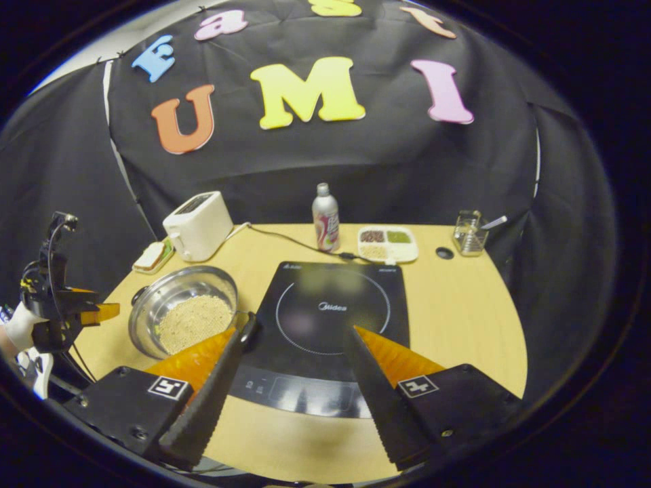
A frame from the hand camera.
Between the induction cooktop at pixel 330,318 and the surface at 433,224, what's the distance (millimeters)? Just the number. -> 627
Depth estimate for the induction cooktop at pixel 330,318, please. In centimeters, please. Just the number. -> 35.9
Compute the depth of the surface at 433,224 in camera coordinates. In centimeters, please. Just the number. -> 77.3
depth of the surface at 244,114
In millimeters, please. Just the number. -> 598
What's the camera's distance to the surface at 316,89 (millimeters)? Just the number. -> 546
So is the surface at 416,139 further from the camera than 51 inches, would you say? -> no
